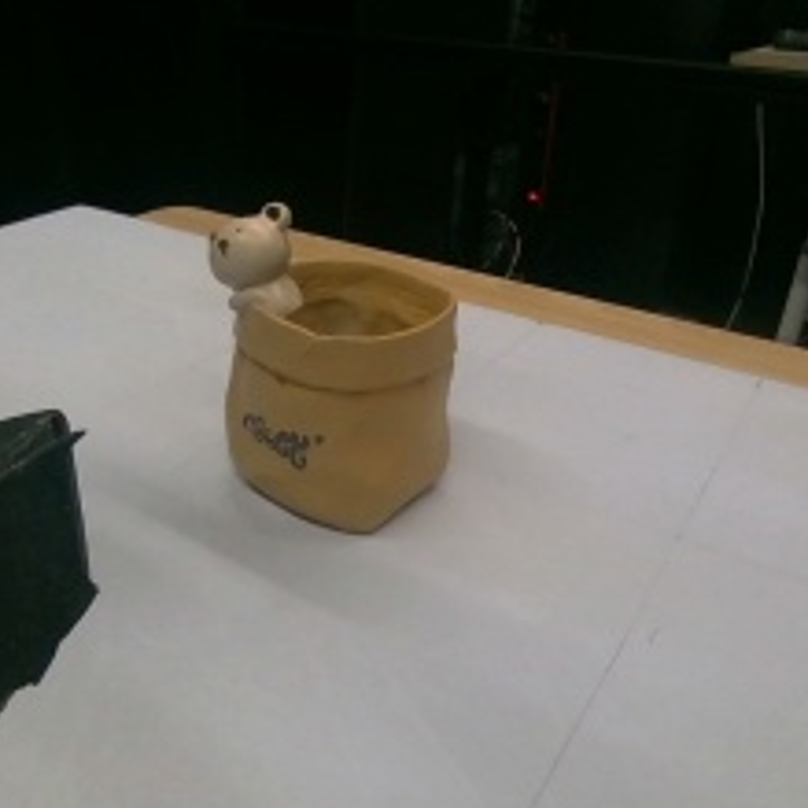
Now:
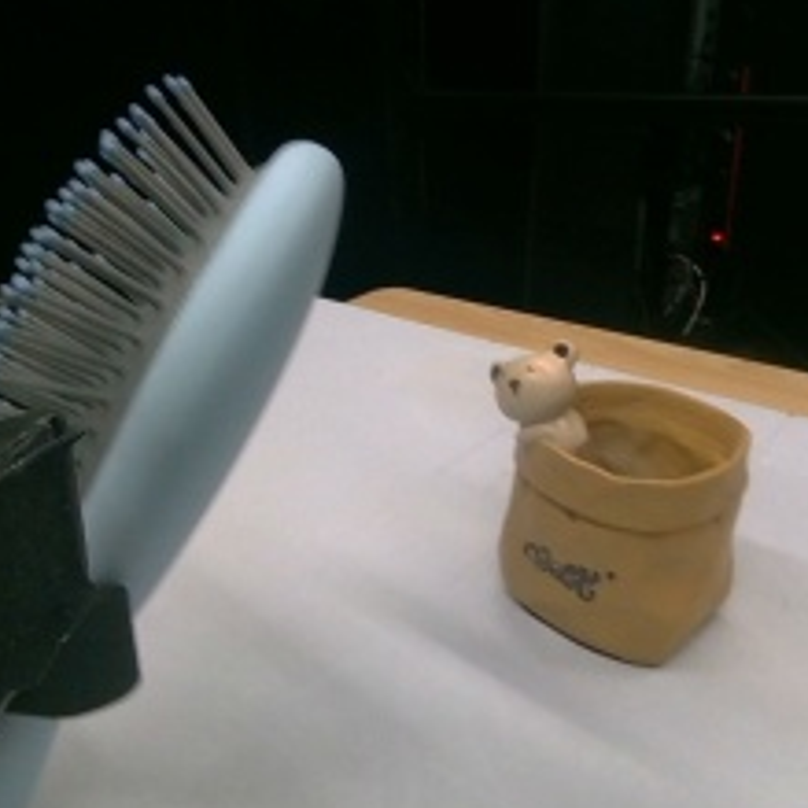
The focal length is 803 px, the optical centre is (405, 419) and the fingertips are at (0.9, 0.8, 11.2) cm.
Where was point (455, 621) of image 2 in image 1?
[177, 499]
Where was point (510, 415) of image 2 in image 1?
[224, 279]
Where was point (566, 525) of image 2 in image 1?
[276, 391]
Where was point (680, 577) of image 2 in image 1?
[385, 440]
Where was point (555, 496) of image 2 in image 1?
[265, 361]
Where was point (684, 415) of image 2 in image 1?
[403, 291]
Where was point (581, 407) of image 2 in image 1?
[302, 279]
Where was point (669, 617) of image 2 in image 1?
[376, 481]
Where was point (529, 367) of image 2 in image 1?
[239, 228]
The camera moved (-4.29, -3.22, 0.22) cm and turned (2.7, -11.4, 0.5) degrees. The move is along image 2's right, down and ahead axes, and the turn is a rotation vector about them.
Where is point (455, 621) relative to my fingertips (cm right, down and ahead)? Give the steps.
In image 1: (177, 499)
Lens distortion: small
Without the rotation = (177, 499) rotated by (-2.7, 11.4, -0.5) degrees = (343, 535)
Shift in x = 343 − 455 = -112 px
Pixels from centre = 343 − 405 = -62 px
Depth = (focal length × move right − pixels from centre × move ahead) ÷ shift = (803 × (-4.29) − (-62) × 0.22) ÷ (-112) = (-3444.87 − (-13.64)) ÷ (-112) = -3431.23 ÷ (-112) = 30.6 cm
Right of the camera = (x − centre x) × depth ÷ focal length = (455 − 405) × 30.6 ÷ 803 = 1.9 cm
Down from the camera = (y − centre y) × depth ÷ focal length = (621 − 419) × 30.6 ÷ 803 = 7.7 cm
From the fingertips = (right, down, depth) − fingertips = (1.9, 7.7, 30.6) − (0.9, 0.8, 11.2) = (1.0, 6.9, 19.4) cm
Would the fingertips close on that exact spot? no
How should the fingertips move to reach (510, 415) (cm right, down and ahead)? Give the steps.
In image 1: (224, 279)
Lens distortion: small
Without the rotation = (224, 279) rotated by (-2.7, 11.4, -0.5) degrees = (386, 322)
Shift in x = 386 − 510 = -124 px
Pixels from centre = 386 − 405 = -19 px
Depth = (focal length × move right − pixels from centre × move ahead) ÷ shift = (803 × (-4.29) − (-19) × 0.22) ÷ (-124) = (-3444.87 − (-4.18)) ÷ (-124) = -3440.69 ÷ (-124) = 27.7 cm
Right of the camera = (x − centre x) × depth ÷ focal length = (510 − 405) × 27.7 ÷ 803 = 3.6 cm
Down from the camera = (y − centre y) × depth ÷ focal length = (415 − 419) × 27.7 ÷ 803 = -0.1 cm
From the fingertips = (right, down, depth) − fingertips = (3.6, -0.1, 27.7) − (0.9, 0.8, 11.2) = (2.7, -0.9, 16.5) cm
Would the fingertips close on that exact spot? no
